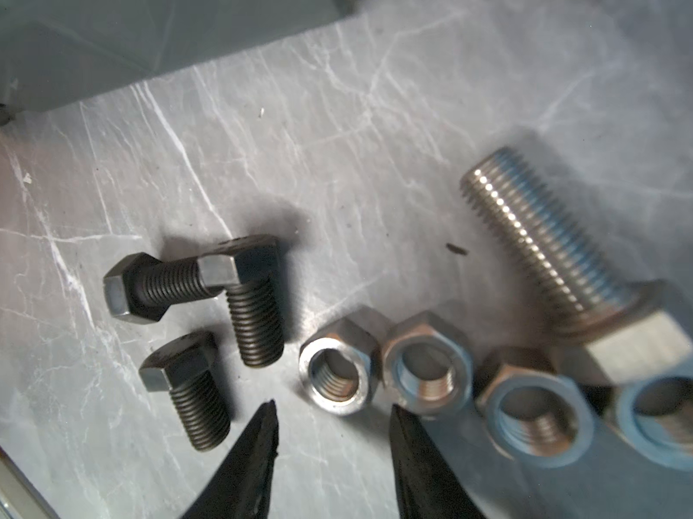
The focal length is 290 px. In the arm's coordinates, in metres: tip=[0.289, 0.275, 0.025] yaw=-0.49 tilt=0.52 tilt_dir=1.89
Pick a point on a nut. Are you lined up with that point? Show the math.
Nut: at (341, 392)
Where the gripper would land: (329, 417)
Gap right in the picture ≈ 0.003 m
Gap up in the picture ≈ 0.007 m
Picture right, in the arm's axes = (cos(yaw), sin(yaw)) = (cos(-0.49), sin(-0.49)) = (0.882, -0.471)
Picture up, in the arm's axes = (-sin(yaw), cos(yaw)) = (0.471, 0.882)
Move = gap right * picture right + gap up * picture up = 0.003 * (0.882, -0.471) + 0.007 * (0.471, 0.882) = (0.006, 0.005) m
Goal = tip + move = (0.289, 0.275) + (0.006, 0.005) = (0.295, 0.280) m
Distance to move = sqrt(0.006^2 + 0.005^2) = 0.008 m
Lined up (within 0.02 m)? 0.008 < 0.02, so yes
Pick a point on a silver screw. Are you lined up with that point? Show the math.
Silver screw: at (586, 294)
Where the gripper would land: (329, 417)
Gap right in the picture ≈ 0.061 m
Gap up in the picture ≈ 0.045 m
Picture right, in the arm's axes = (cos(yaw), sin(yaw)) = (cos(-0.49), sin(-0.49)) = (0.882, -0.471)
Picture up, in the arm's axes = (-sin(yaw), cos(yaw)) = (0.471, 0.882)
Move = gap right * picture right + gap up * picture up = 0.061 * (0.882, -0.471) + 0.045 * (0.471, 0.882) = (0.075, 0.011) m
Goal = tip + move = (0.289, 0.275) + (0.075, 0.011) = (0.364, 0.286) m
Distance to move = sqrt(0.075^2 + 0.011^2) = 0.076 m
Lined up (within 0.02 m)? 0.076 >= 0.02, so no
